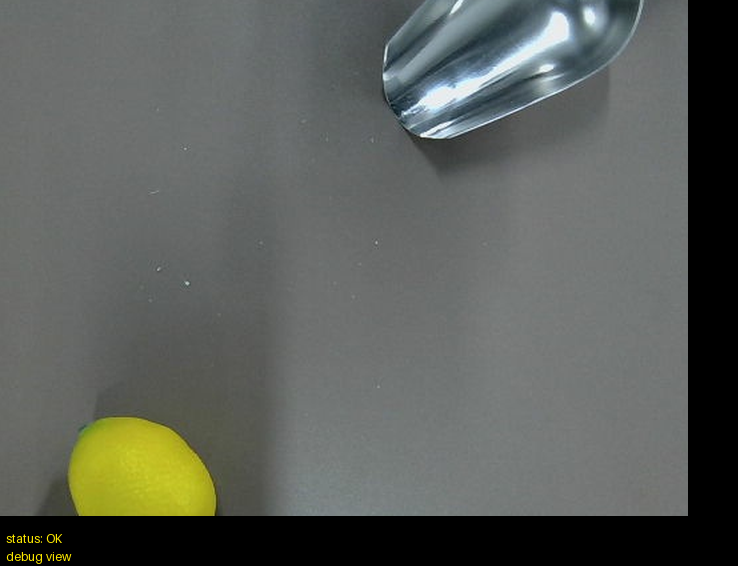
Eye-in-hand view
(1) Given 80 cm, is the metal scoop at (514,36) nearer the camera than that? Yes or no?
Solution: Yes
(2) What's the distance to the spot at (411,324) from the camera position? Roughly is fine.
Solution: 38 cm
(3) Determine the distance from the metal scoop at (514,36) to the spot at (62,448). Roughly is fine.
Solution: 37 cm
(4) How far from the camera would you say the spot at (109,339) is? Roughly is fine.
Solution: 38 cm
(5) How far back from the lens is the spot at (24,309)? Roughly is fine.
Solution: 38 cm
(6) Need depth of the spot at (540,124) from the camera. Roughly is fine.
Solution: 39 cm
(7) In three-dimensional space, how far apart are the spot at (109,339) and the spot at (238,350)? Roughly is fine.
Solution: 8 cm
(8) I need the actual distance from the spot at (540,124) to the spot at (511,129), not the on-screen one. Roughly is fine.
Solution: 2 cm
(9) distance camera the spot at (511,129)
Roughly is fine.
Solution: 39 cm
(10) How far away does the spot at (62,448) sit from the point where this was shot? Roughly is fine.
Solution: 37 cm
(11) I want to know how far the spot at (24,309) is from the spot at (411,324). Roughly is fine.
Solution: 24 cm
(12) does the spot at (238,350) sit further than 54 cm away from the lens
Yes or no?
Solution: No
